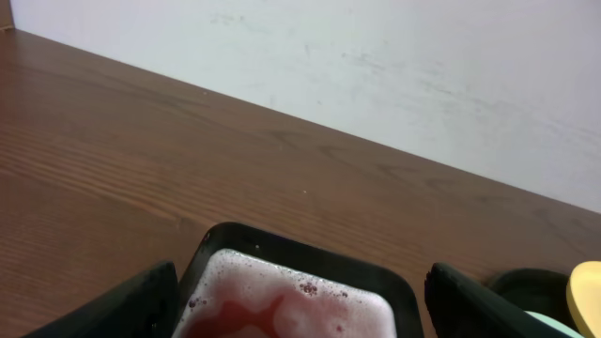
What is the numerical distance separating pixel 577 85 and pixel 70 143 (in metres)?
0.77

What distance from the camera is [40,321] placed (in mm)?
198

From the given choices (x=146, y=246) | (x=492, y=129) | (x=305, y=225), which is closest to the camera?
(x=146, y=246)

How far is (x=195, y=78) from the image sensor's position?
0.55m

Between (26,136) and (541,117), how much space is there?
30.81 inches

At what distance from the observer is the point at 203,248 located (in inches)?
10.12

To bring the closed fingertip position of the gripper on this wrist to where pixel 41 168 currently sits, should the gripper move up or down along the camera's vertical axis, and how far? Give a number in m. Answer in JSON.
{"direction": "up", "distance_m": 0.035}

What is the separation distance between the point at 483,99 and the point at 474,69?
6.1cm

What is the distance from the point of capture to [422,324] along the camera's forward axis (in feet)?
0.94

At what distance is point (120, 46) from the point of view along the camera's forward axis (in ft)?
1.72

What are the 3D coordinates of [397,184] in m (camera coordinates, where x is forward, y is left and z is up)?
(0.502, -0.158, -0.024)

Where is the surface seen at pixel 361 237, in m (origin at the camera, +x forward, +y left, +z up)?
(0.367, -0.071, -0.081)

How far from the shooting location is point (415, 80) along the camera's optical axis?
535mm

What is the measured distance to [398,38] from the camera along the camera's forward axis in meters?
0.50

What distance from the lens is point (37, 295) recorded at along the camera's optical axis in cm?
20.9

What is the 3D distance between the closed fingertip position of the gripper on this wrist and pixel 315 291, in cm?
20.0

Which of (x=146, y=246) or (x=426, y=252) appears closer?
(x=146, y=246)

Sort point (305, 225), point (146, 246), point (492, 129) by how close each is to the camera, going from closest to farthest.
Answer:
point (146, 246) < point (305, 225) < point (492, 129)

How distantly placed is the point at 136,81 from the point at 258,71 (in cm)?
20.5

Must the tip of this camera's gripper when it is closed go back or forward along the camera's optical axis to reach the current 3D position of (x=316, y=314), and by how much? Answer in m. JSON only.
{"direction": "forward", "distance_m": 0.167}

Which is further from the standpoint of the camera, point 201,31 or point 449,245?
point 201,31

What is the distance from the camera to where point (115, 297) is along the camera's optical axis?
0.07 meters

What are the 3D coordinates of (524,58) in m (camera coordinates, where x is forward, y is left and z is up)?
(0.507, -0.375, 0.188)

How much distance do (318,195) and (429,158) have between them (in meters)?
0.32

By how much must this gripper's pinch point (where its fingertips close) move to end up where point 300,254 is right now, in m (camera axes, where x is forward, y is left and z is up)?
(0.185, 0.001, -0.044)

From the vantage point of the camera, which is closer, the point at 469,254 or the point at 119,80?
the point at 469,254

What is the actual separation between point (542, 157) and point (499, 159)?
84mm
